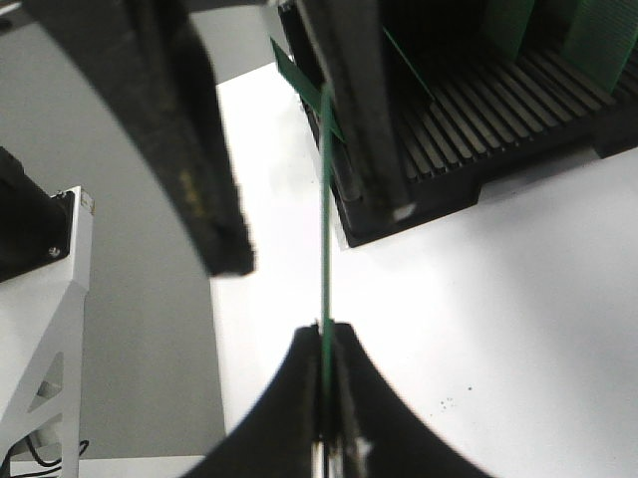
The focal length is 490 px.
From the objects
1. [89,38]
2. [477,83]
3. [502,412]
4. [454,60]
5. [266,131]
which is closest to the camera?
[89,38]

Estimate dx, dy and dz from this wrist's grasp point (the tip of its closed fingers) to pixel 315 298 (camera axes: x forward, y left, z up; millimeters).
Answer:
(212, 3, -15)

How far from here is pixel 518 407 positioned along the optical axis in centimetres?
25.7

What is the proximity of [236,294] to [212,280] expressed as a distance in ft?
0.084

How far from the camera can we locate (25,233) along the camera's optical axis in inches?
15.81

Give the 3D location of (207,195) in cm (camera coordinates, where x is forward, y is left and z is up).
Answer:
(10.6, 2.3, 0.7)

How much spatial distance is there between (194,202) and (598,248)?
0.274 metres

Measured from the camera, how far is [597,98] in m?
0.319

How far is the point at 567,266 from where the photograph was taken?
0.296 meters

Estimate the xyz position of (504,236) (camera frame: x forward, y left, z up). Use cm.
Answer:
(31.8, -12.2, -0.6)

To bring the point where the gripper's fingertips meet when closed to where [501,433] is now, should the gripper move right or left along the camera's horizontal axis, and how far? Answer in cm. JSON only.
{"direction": "right", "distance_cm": 9.1}

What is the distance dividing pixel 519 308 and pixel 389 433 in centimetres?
24.3

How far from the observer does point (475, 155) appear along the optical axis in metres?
0.321

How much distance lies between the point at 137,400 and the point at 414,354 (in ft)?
2.821

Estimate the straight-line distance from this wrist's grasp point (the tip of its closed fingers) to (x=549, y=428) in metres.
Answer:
0.186

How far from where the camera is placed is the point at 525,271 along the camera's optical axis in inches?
11.83

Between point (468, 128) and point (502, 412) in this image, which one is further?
point (468, 128)

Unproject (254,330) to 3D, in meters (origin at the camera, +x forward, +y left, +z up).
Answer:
(0.326, 0.041, -0.068)

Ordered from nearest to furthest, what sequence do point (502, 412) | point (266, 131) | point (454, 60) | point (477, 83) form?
1. point (502, 412)
2. point (477, 83)
3. point (454, 60)
4. point (266, 131)

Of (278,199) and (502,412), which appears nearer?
(502,412)

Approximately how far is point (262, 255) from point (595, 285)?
21.5cm

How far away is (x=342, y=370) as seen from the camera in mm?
90

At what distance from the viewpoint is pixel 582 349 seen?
0.266 m

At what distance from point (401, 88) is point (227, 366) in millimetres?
245

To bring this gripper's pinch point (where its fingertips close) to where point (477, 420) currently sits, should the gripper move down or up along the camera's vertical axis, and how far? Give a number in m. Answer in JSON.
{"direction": "down", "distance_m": 0.069}

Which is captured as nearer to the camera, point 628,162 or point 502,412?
point 502,412

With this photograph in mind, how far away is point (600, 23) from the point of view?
1.039 ft
